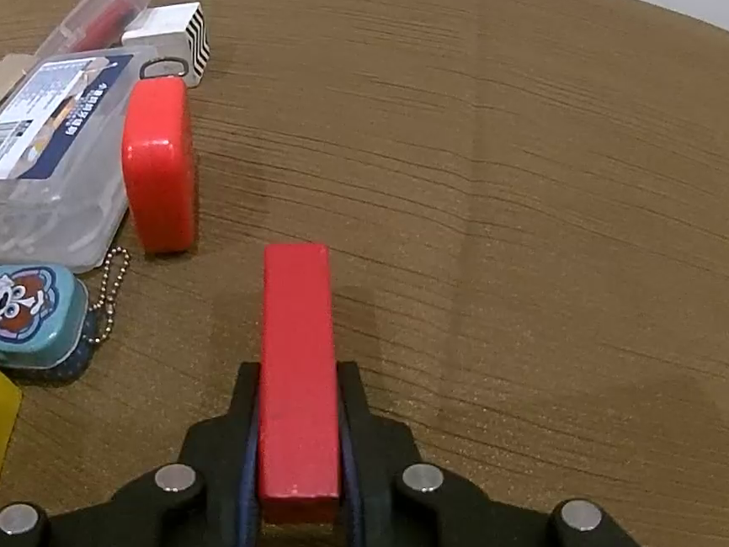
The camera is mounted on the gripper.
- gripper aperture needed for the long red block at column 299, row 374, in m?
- 0.015 meters.
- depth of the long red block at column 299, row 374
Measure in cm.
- 9.7 centimeters.
